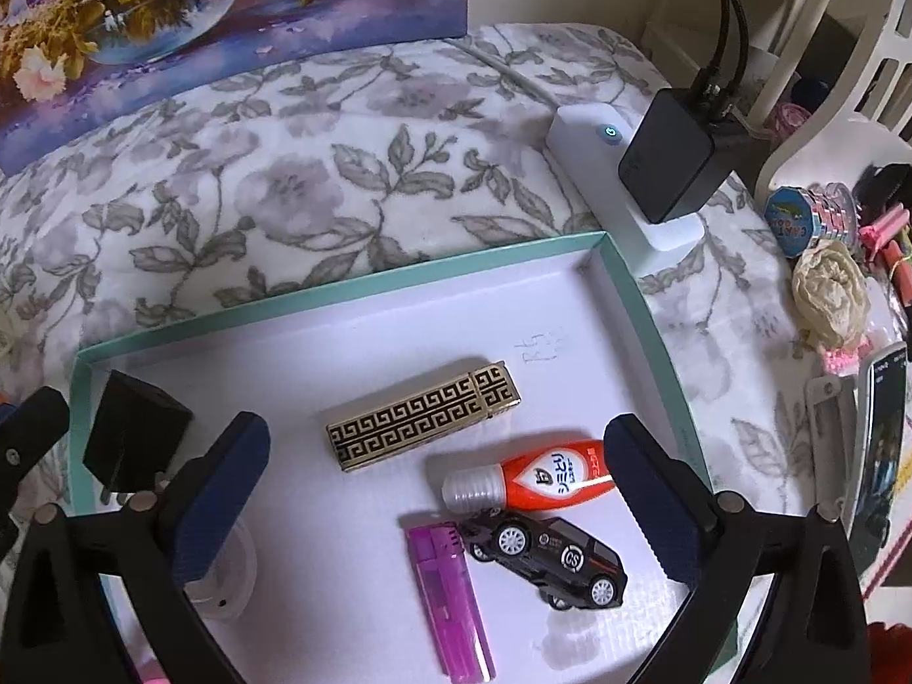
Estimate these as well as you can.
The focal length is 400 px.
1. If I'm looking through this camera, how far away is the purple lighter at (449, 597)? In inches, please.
I'd say 5.1 inches.
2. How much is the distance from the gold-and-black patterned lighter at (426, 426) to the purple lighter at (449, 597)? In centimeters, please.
The distance is about 7.5 centimeters.
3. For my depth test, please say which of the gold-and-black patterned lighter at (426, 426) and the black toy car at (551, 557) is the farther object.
I think the gold-and-black patterned lighter.
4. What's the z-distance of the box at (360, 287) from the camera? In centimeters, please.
The box at (360, 287) sits about 17.8 centimeters away.
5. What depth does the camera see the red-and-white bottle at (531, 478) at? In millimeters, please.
143 millimeters from the camera.
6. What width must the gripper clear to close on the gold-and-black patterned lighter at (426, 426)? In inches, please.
I'd put it at 0.8 inches.
